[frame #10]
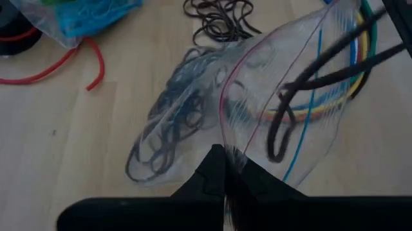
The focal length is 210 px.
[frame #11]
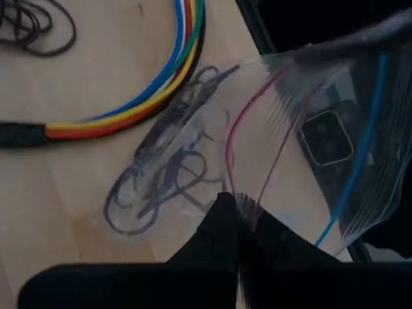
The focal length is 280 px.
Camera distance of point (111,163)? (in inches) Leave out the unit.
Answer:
8.1
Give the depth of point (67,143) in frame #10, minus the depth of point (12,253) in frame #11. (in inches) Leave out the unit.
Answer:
1.3
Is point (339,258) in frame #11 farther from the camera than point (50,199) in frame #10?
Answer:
yes
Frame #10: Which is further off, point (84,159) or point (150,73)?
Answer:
point (150,73)
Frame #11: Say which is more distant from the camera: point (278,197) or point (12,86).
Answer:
point (278,197)
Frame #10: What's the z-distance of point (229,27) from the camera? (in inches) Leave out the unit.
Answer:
10.2
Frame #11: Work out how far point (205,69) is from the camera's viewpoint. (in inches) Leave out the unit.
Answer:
9.8
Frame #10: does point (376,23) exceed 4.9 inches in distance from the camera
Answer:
yes
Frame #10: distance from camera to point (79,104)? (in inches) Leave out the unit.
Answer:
8.8
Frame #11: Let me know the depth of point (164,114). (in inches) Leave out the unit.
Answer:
8.9
